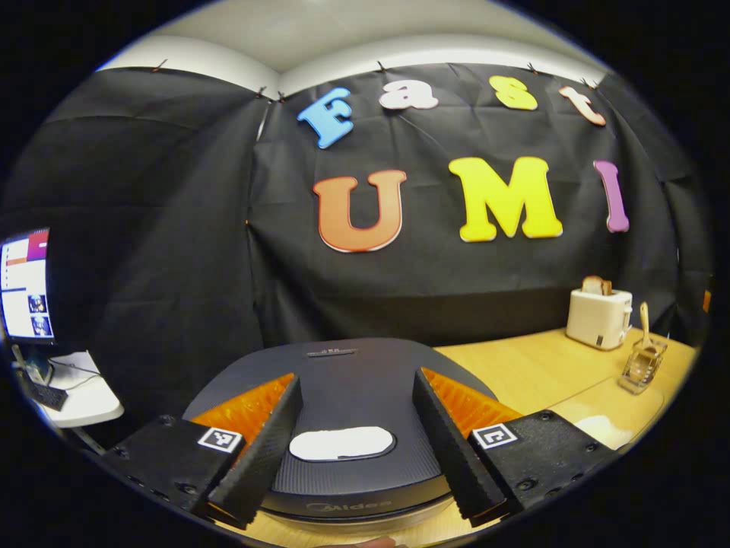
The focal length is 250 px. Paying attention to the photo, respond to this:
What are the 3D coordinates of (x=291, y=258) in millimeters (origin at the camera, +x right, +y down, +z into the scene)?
(-230, -56, 730)

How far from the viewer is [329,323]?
28.93 inches

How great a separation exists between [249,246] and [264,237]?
0.236ft

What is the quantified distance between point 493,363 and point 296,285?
61.6 cm

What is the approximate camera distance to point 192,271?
61.6cm

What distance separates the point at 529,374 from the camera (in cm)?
37.2

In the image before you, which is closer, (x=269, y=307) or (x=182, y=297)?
(x=182, y=297)

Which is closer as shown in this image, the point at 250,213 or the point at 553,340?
the point at 553,340

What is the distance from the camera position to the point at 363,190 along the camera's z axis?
0.705m

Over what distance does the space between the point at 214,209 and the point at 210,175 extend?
15.2 cm

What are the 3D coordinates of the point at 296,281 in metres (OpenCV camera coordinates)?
(-0.215, 0.026, 0.740)

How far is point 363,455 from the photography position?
3.19 inches

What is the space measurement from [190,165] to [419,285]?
881 millimetres

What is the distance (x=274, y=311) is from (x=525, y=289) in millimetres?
792

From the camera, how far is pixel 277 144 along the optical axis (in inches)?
31.08

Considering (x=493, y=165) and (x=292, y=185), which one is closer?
(x=493, y=165)

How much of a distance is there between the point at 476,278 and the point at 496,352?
233 millimetres

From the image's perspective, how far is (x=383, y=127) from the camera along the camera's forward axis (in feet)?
2.261

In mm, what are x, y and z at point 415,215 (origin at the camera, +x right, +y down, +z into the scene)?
(144, -188, 658)

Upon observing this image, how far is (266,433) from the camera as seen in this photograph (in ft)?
0.230

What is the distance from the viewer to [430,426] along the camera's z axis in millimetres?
92
